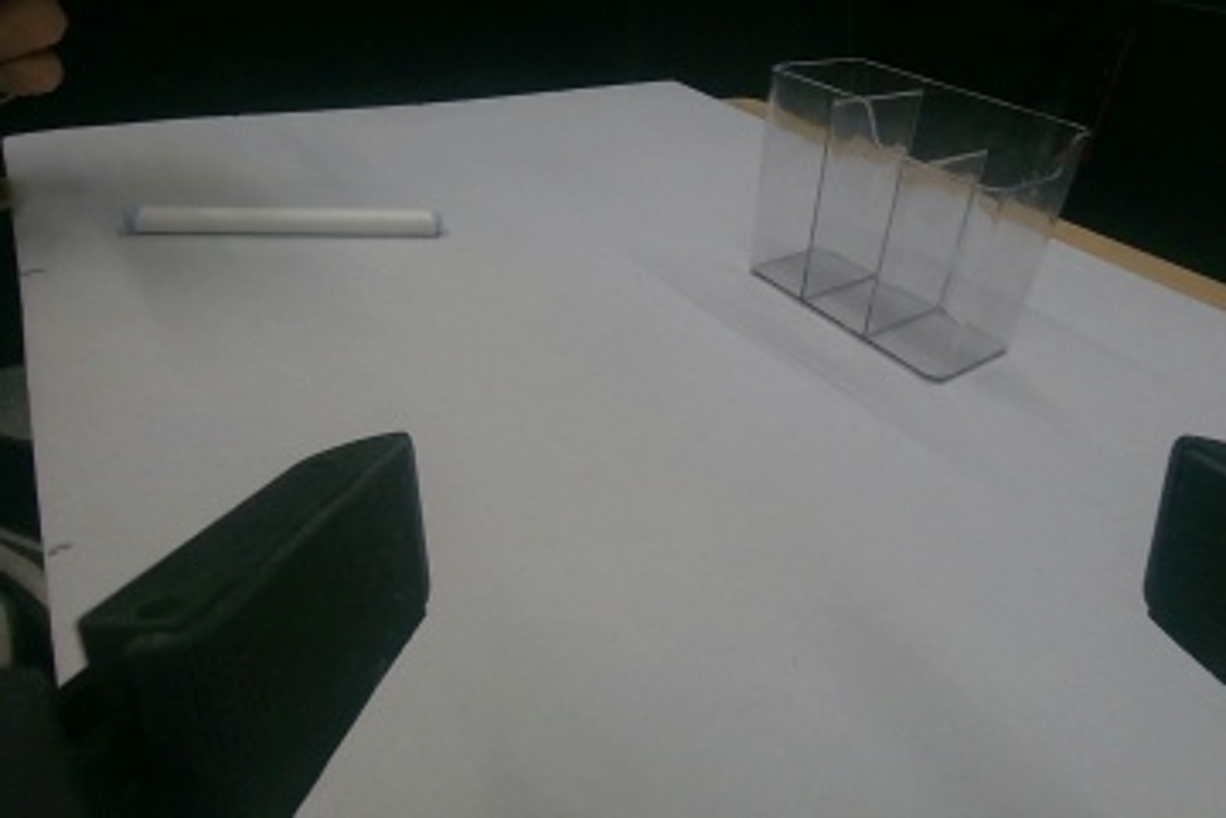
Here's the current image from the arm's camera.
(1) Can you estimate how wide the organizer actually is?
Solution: roughly 12.8 cm
